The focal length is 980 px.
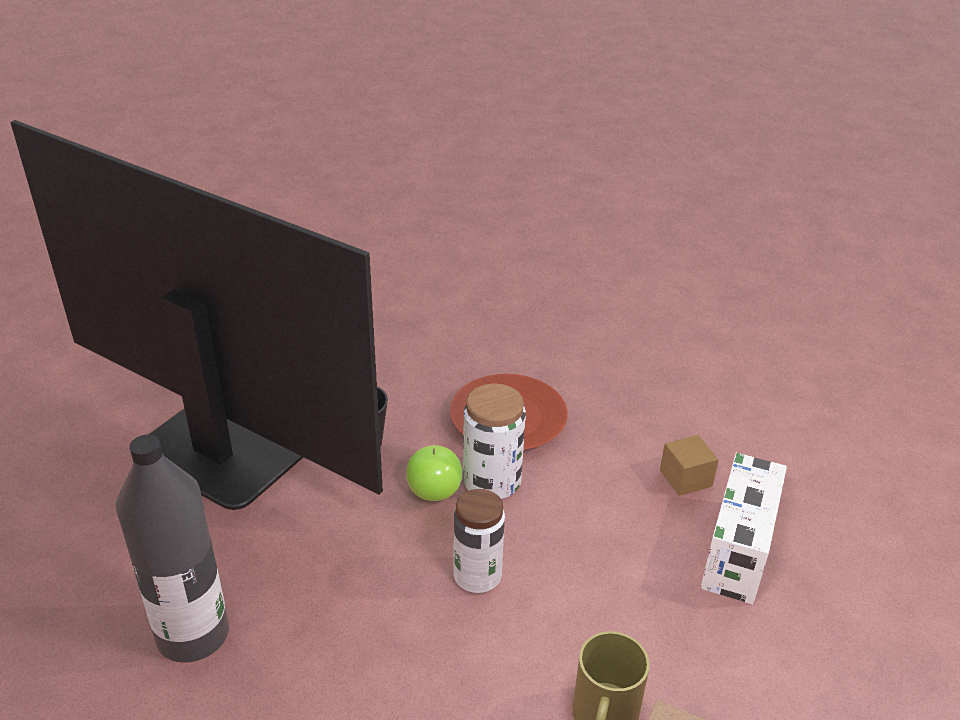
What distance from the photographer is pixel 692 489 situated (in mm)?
1404

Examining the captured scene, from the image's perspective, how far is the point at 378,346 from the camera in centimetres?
166.7

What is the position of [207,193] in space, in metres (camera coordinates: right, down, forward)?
(-0.322, -0.196, 1.160)

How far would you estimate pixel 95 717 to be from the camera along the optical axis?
1.109m

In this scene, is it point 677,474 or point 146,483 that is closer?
point 146,483

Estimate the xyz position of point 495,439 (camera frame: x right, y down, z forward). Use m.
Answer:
(0.021, 0.106, 1.311)

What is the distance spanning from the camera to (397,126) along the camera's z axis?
7.739 feet

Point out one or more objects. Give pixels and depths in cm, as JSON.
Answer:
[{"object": "jar", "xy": [493, 439], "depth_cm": 131.1}, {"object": "bottle", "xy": [172, 554], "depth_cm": 105.6}]

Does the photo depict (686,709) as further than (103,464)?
No

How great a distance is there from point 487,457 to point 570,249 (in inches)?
27.98

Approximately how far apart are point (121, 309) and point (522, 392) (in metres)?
0.614

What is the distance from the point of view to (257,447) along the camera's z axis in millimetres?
1449

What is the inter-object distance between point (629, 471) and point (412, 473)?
0.324 metres

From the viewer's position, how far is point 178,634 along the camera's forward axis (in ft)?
3.723

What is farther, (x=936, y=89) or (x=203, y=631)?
(x=936, y=89)

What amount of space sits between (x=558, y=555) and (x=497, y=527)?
0.155m

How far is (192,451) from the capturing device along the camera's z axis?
1.440 metres

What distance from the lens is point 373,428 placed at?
121.5 cm
